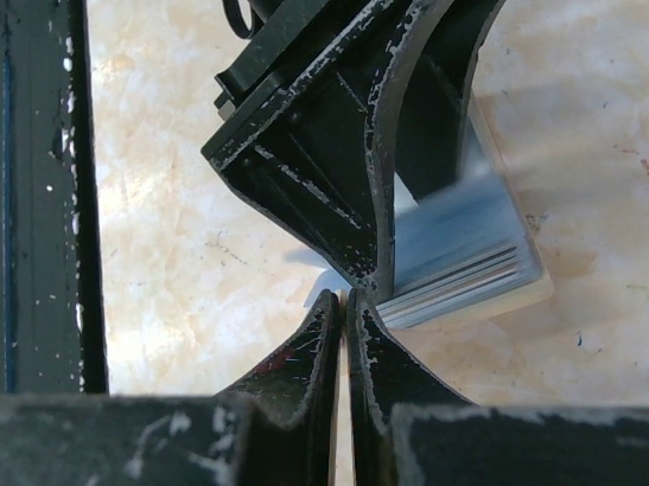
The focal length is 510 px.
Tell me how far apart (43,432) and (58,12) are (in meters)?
0.455

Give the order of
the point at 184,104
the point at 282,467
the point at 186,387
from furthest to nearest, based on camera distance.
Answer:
the point at 184,104 → the point at 186,387 → the point at 282,467

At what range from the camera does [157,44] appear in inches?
14.10

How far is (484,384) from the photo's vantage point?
0.236 m

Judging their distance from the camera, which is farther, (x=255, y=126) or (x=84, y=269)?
(x=84, y=269)

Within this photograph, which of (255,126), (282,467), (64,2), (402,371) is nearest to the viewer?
(282,467)

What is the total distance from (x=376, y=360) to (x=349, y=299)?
0.044 meters

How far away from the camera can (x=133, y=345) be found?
0.325 m

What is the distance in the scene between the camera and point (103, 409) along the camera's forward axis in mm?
35

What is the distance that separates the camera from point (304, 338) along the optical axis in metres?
0.106

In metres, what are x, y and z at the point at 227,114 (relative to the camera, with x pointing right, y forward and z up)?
(-0.033, 0.180, 0.045)

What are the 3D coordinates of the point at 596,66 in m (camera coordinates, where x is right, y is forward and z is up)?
(0.131, 0.236, 0.085)

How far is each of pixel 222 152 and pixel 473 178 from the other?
0.120 metres

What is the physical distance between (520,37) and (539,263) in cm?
13.7

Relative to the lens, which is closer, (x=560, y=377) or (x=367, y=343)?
(x=367, y=343)

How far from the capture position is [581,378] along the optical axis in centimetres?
22.0

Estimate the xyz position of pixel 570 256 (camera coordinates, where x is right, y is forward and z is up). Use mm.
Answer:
(113, 229, -6)

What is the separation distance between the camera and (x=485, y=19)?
18.9 cm

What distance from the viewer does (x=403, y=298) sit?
0.193m

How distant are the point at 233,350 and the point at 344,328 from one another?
0.193 metres

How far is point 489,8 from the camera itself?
0.187 meters

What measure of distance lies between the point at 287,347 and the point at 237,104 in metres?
0.098
